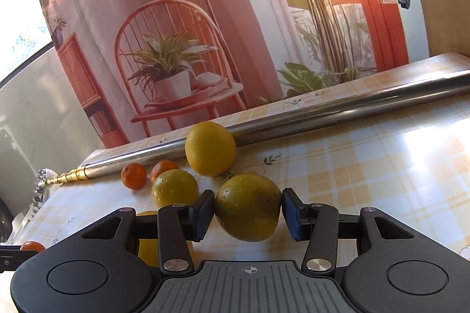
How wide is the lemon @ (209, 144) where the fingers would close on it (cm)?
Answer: ~5.4 centimetres
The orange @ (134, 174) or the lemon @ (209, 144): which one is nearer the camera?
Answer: the lemon
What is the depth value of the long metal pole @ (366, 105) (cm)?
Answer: ~24.2 centimetres
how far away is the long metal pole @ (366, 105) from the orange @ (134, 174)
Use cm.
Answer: ~30.0 centimetres
